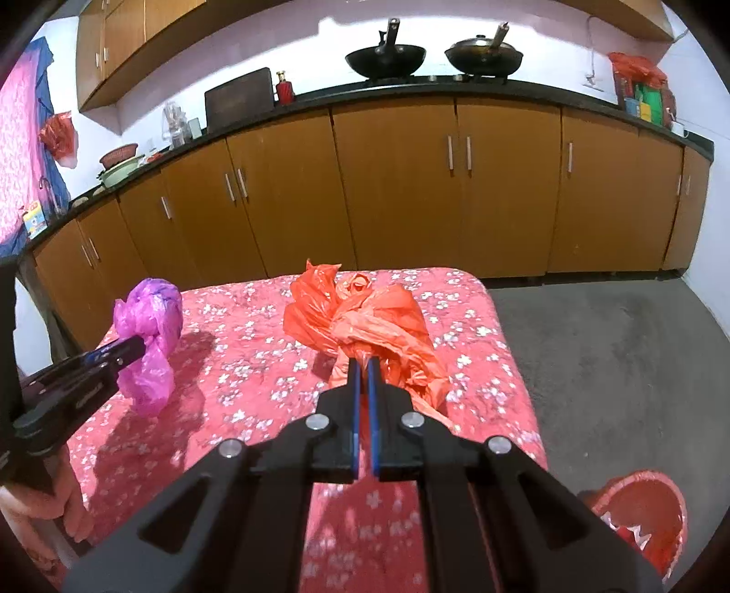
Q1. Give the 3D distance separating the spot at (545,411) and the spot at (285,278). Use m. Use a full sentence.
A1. The Euclidean distance from the spot at (545,411) to the spot at (285,278) measures 0.728 metres.

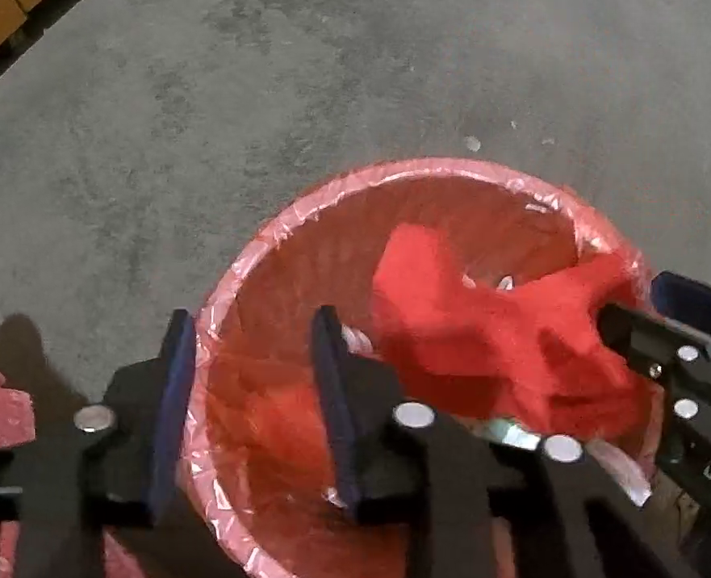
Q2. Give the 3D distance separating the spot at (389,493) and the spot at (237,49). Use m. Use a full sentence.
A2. The Euclidean distance from the spot at (389,493) to the spot at (237,49) measures 0.800 metres.

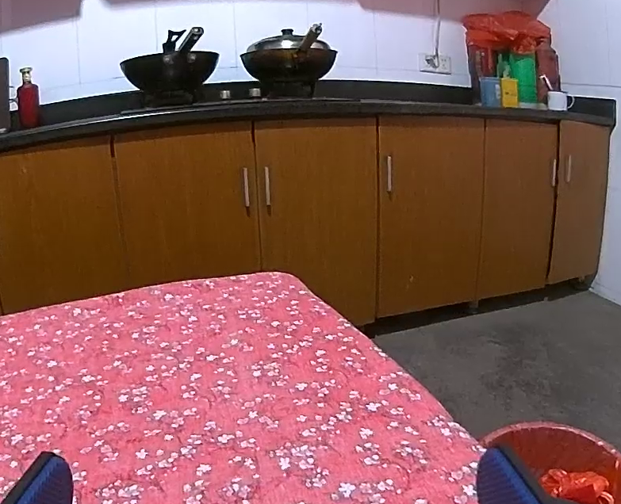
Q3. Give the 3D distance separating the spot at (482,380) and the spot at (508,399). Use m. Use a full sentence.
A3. The Euclidean distance from the spot at (482,380) to the spot at (508,399) measures 0.117 metres.

